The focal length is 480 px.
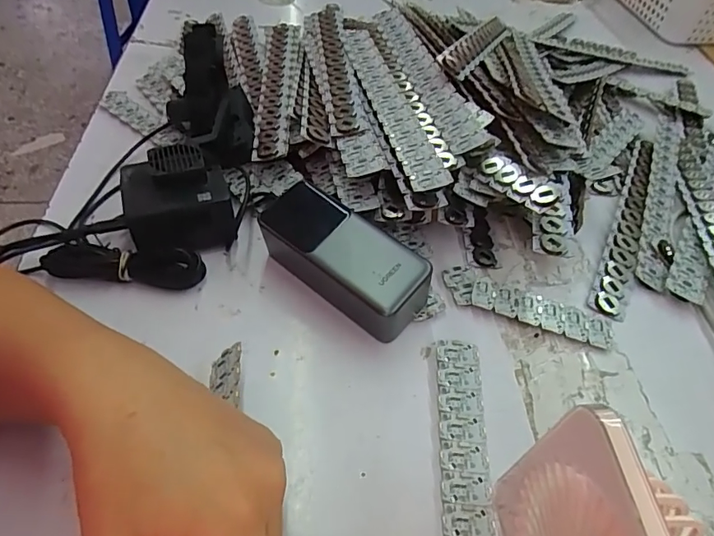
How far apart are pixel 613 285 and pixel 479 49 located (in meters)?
0.253

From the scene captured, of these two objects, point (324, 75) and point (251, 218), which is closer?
point (251, 218)

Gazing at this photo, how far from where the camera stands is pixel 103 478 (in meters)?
0.175

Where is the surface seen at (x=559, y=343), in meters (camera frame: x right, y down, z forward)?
(0.151, 0.056, 0.357)

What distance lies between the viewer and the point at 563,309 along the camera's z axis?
36.9 centimetres

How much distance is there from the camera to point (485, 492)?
28.2 centimetres

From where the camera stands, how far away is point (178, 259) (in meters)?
0.361

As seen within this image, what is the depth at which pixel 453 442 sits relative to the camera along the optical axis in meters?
0.299

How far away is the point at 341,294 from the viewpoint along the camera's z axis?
0.362 m

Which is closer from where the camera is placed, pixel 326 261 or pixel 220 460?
pixel 220 460

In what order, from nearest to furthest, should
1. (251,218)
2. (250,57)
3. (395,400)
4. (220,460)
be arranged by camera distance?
(220,460) → (395,400) → (251,218) → (250,57)

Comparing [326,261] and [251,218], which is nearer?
[326,261]

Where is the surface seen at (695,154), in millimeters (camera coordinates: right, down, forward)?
(358, -121, 505)

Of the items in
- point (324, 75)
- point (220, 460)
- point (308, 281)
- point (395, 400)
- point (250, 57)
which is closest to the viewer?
point (220, 460)

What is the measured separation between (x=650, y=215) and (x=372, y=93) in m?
0.277

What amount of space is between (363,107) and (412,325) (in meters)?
0.196

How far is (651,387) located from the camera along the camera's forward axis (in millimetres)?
339

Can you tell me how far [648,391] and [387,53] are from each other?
368 millimetres

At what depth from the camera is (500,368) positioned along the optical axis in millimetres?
338

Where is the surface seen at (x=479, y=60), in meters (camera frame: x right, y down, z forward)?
(0.116, -0.197, 0.453)

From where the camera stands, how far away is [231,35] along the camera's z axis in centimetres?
57.4

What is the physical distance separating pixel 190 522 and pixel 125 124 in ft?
1.428

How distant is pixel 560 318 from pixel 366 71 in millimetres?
277
